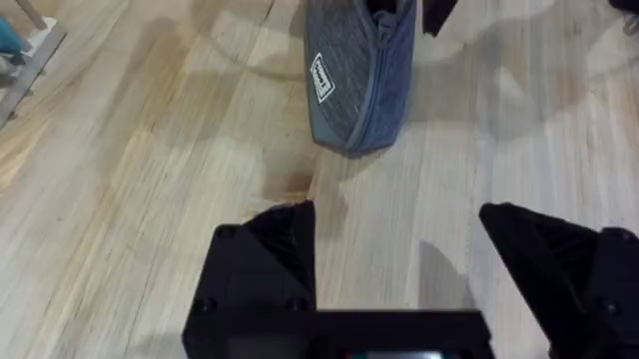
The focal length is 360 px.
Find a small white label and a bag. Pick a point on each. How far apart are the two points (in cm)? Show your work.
Small white label: pixel (324, 86), depth ≈ 29.6 cm
Bag: pixel (360, 30), depth ≈ 26.0 cm
Offset across the image ≈ 3.9 cm
Depth offset = 29.6 - 26.0 = 3.6 cm
Straight-line distance = √(offset across the image² + depth offset²) = √(3.9² + 3.6²) = 5.3 cm
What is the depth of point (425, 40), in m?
0.387
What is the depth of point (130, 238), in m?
0.276
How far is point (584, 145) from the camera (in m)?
0.351
